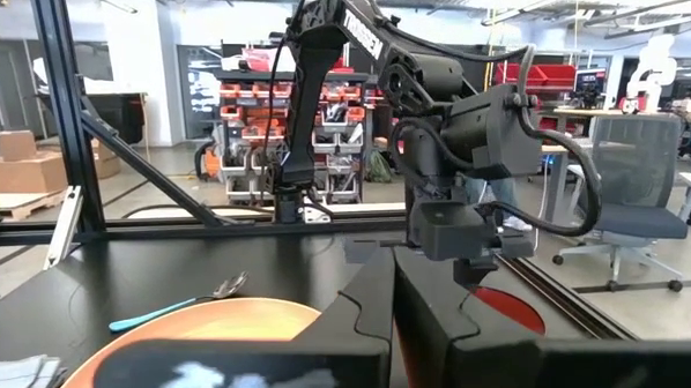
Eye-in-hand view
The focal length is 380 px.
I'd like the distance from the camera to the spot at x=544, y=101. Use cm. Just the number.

359

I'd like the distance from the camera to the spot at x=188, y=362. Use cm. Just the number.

3

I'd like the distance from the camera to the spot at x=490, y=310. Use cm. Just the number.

7

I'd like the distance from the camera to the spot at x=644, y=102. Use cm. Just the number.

284

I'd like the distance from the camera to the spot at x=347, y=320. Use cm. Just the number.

6

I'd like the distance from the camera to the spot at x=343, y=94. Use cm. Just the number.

232

